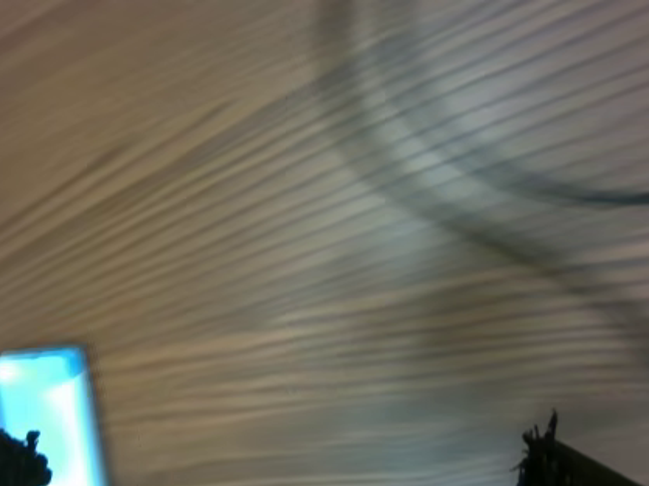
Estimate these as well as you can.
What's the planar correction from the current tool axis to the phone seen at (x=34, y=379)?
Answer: The alignment correction needed for the phone seen at (x=34, y=379) in gripper coordinates is 15.7 centimeters to the left and 11.9 centimeters down.
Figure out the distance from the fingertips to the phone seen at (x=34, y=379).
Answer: The fingertips are 27.2 centimeters from the phone seen at (x=34, y=379).
